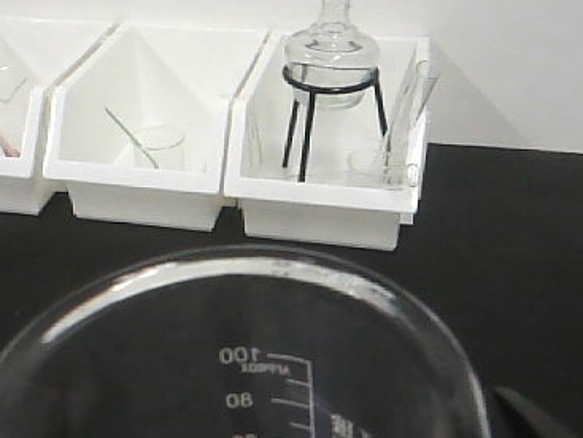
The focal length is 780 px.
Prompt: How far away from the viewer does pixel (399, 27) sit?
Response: 78.7 centimeters from the camera.

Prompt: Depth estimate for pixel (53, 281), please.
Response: About 61.6 centimeters from the camera.

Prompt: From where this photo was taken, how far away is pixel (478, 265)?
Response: 65.4 centimeters or so.

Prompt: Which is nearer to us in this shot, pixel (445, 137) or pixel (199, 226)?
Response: Pixel (199, 226) is closer.

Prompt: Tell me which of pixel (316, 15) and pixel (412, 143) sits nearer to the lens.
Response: Pixel (412, 143) is closer to the camera.

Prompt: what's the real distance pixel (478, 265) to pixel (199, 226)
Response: That's roughly 23.7 centimeters.

